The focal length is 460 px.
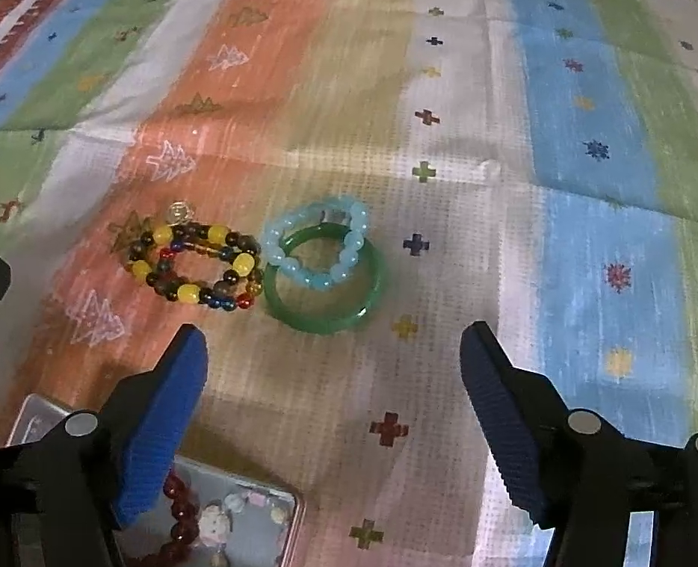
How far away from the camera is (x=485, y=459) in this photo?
0.725 ft

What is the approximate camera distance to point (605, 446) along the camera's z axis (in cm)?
7.3

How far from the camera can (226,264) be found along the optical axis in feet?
0.941

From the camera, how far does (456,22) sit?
0.394 meters

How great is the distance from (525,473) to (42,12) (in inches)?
28.66

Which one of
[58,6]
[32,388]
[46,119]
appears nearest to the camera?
[32,388]

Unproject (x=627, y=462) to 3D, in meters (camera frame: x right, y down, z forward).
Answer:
(0.050, 0.034, 0.068)

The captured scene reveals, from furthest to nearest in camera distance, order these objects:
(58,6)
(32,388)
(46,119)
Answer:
(58,6)
(46,119)
(32,388)

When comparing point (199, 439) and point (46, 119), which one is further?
point (46, 119)

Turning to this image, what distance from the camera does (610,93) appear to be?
1.148 ft

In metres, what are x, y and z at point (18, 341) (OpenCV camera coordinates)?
(-0.218, 0.046, 0.247)

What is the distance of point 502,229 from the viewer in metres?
0.285

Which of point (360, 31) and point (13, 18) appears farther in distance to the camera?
point (13, 18)

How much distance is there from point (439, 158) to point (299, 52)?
176 millimetres

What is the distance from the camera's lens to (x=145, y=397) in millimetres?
88

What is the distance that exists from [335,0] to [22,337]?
42.7 centimetres

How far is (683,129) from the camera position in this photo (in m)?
0.331

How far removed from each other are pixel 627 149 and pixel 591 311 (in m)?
0.158

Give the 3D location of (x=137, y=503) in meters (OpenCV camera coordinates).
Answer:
(-0.039, 0.043, 0.073)

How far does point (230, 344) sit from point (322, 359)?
0.178 ft

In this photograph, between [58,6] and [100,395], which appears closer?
[100,395]

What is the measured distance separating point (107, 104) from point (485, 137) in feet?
1.076

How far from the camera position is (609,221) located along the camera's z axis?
285 mm
